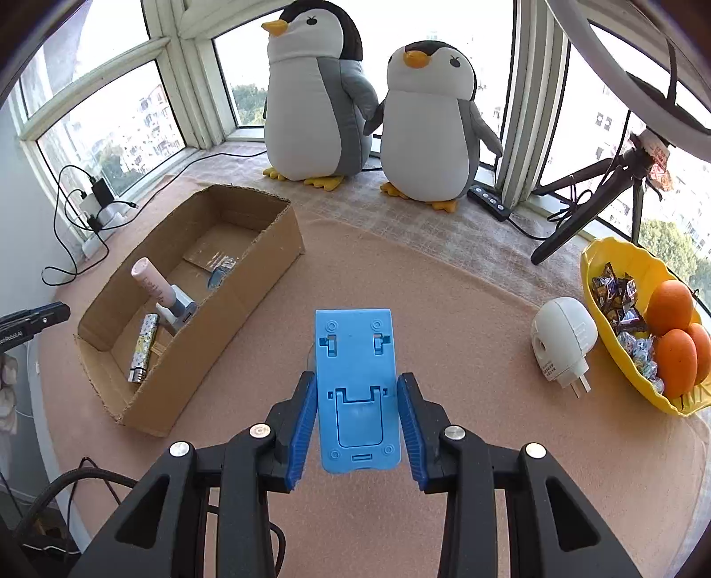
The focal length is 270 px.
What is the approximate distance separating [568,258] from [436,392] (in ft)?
0.83

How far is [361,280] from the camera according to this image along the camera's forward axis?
0.877 feet

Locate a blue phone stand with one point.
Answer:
(356, 387)

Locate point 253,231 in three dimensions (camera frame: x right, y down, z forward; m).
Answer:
(-0.131, -0.098, 0.319)

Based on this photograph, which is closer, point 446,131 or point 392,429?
point 392,429

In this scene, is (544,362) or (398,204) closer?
(544,362)

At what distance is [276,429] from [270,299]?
0.20 m

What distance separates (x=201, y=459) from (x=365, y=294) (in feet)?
0.69

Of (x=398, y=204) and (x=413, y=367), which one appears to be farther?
(x=398, y=204)

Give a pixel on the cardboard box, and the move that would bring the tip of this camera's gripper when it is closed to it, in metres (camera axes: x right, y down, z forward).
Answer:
(249, 307), offset (-0.103, -0.038, 0.118)

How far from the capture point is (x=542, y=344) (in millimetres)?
188

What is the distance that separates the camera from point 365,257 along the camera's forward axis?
0.930 ft

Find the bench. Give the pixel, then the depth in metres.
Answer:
(445, 311), 0.240 metres

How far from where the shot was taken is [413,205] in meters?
0.33

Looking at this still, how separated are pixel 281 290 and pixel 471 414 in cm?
20.8

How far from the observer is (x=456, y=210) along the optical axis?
322mm

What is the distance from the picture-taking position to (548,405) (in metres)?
0.18

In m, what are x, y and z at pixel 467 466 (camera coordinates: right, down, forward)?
(0.030, 0.043, 0.062)

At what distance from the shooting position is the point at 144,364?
0.708 ft

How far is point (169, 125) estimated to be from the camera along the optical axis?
475 millimetres
